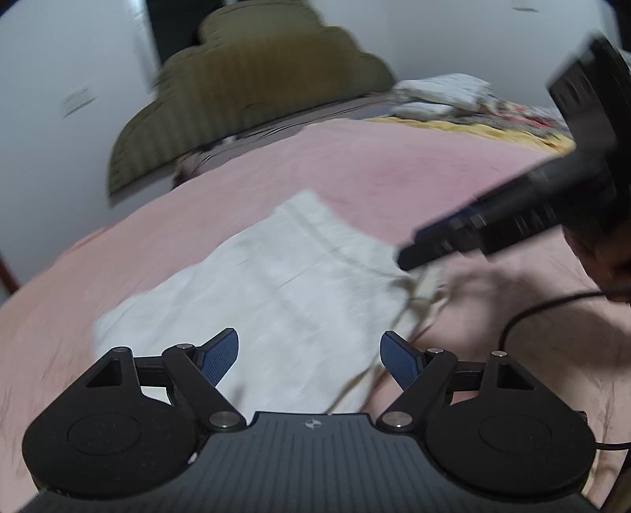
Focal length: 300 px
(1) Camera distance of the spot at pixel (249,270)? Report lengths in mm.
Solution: 307 mm
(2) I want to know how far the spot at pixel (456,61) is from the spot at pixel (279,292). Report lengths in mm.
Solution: 1939 mm
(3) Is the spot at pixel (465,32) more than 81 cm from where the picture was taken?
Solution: Yes
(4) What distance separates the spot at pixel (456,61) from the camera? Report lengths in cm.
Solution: 136.4 cm
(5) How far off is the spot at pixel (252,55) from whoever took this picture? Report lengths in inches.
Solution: 48.4 in
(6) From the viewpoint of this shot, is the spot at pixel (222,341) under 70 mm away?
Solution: No
